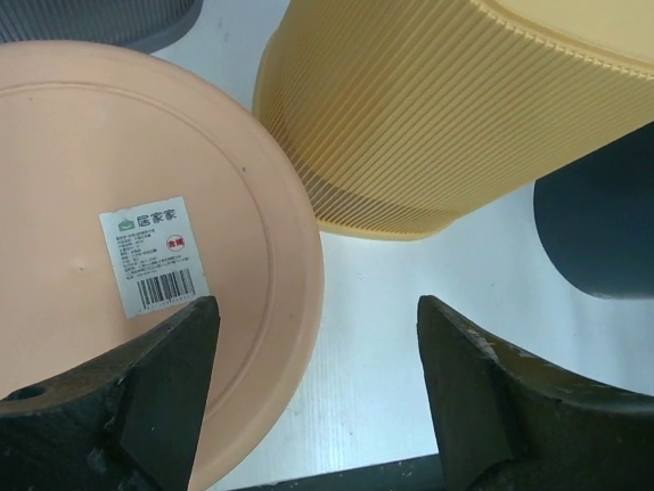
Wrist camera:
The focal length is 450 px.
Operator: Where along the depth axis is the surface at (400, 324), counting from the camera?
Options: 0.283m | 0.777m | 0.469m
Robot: 0.469m
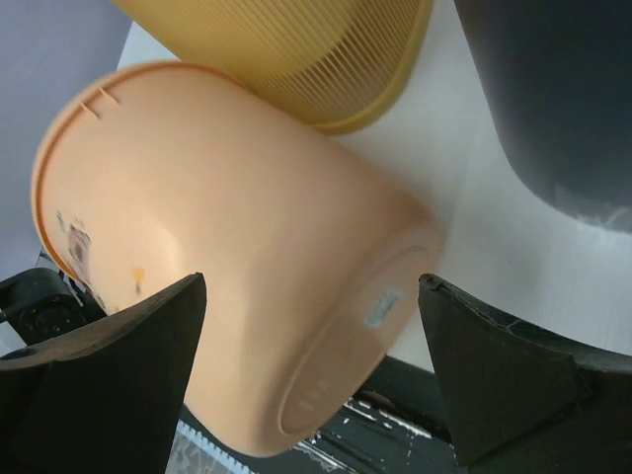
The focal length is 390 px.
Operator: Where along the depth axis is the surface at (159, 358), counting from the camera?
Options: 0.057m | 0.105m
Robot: 0.105m
